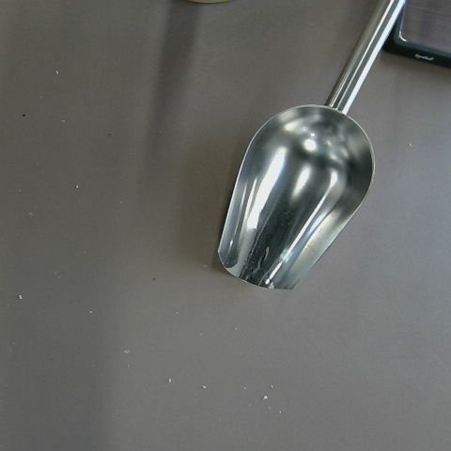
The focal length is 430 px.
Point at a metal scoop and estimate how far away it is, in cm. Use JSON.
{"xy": [305, 176], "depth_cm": 33.4}
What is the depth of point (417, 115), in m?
0.366
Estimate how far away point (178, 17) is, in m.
0.354
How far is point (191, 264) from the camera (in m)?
0.354
